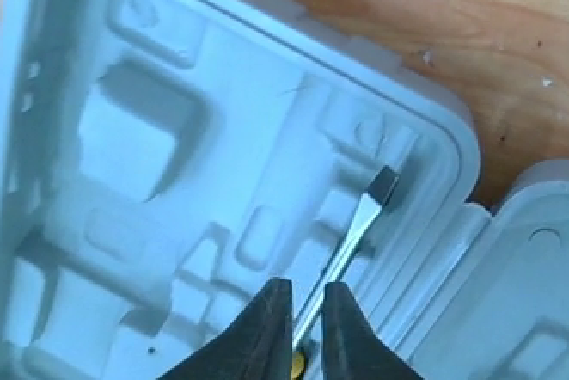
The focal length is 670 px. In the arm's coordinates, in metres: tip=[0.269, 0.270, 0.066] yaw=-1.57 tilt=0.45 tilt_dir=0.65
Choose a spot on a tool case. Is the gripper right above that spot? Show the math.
Tool case: pixel (189, 133)
Where the gripper would land: (348, 219)
Gap right in the picture ≈ -0.047 m
Gap up in the picture ≈ 0.017 m
Picture right, in the arm's axes = (cos(yaw), sin(yaw)) = (cos(-1.57), sin(-1.57)) = (0.001, -1.000)
Picture up, in the arm's axes = (-sin(yaw), cos(yaw)) = (1.000, 0.001)
Move = gap right × picture right + gap up × picture up = -0.047 × (0.001, -1.000) + 0.017 × (1.000, 0.001) = (0.017, 0.047) m
Target = tip + move = (0.269, 0.270) + (0.017, 0.047) = (0.286, 0.317) m
Distance to move = √(0.017² + 0.047²) = 0.050 m
Lined up (within 0.02 m)? 0.050 ≥ 0.02, so no
